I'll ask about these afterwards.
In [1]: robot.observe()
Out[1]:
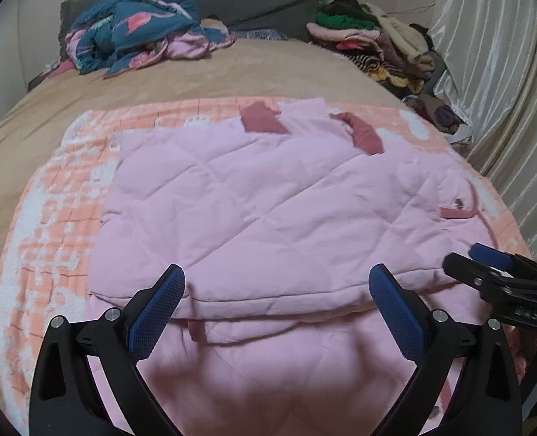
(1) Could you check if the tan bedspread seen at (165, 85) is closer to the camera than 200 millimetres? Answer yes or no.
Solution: No.
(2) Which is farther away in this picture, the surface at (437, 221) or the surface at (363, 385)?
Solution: That would be the surface at (437, 221).
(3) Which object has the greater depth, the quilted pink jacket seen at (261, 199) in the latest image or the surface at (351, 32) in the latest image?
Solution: It would be the surface at (351, 32) in the latest image.
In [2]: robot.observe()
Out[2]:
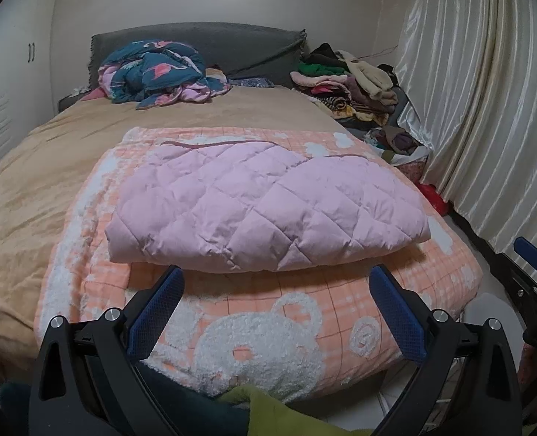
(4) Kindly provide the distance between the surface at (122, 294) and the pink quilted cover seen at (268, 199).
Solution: 264 millimetres
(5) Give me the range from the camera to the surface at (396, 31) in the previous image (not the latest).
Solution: 1004 millimetres, roughly.
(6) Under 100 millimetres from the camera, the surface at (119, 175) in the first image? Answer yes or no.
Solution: No.
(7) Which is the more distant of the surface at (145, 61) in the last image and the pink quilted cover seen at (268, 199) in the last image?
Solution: The surface at (145, 61) in the last image is deeper.
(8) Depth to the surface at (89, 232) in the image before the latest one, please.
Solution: About 203 millimetres from the camera.
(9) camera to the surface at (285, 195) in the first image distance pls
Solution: That's 170 millimetres.
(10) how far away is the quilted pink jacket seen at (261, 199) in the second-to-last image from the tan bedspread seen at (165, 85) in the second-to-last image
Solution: Around 552 millimetres.
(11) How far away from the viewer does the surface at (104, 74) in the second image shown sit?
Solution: That's 1147 millimetres.
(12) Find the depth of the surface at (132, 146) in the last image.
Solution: About 625 millimetres.
